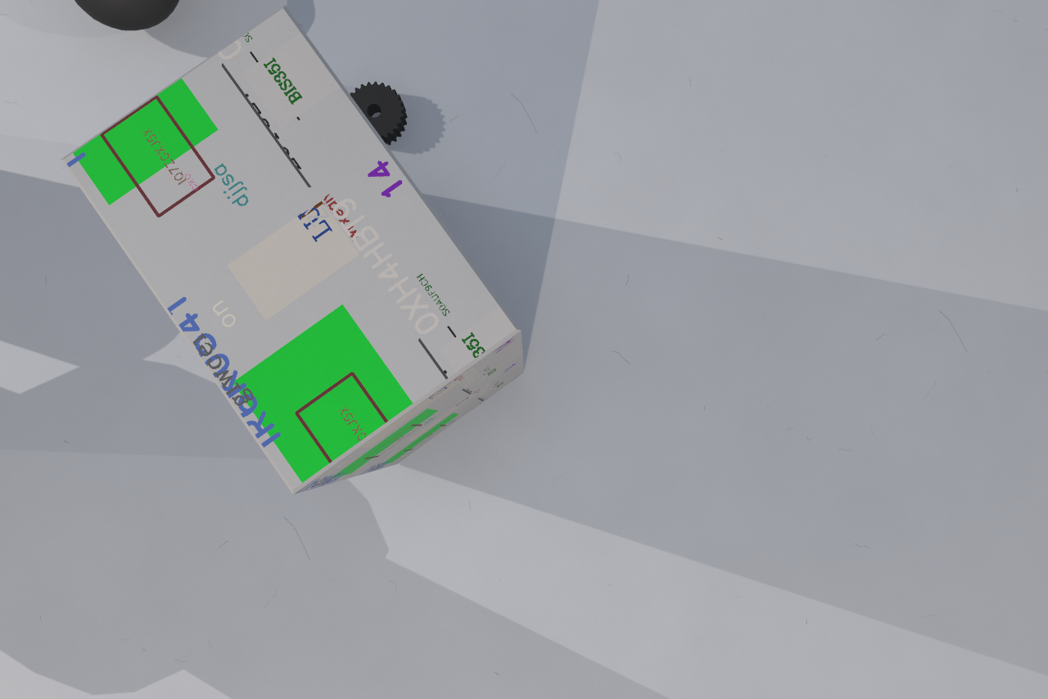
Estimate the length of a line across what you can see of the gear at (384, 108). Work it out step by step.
True size ~ 2.3 cm
Opposite edges: (366, 83), (401, 131)
Size in pixels = sqrt((401 - 366)**2 + (131 - 83)**2) = 59 px
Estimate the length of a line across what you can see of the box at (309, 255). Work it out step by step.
True size ~ 6.0 cm
Opposite edges: (186, 341), (413, 183)
Size in pixels = sqrt((413 - 186)**2 + (341 - 183)**2) = 277 px
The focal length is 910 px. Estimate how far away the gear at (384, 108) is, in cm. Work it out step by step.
Distance from the camera = focal length * true size / size in pixels = 910 * 2.3 / 59 = 35.5 cm
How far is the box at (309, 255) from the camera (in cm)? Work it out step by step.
Distance from the camera = focal length * true size / size in pixels = 910 * 6.0 / 277 = 19.7 cm
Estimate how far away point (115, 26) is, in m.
0.349
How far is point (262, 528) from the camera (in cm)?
35.3
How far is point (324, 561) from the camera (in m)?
0.352
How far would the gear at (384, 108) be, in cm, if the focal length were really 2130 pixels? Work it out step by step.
Distance from the camera = focal length * true size / size in pixels = 2130 * 2.3 / 59 = 83.0 cm
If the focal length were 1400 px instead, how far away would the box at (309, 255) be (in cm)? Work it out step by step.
Distance from the camera = focal length * true size / size in pixels = 1400 * 6.0 / 277 = 30.3 cm
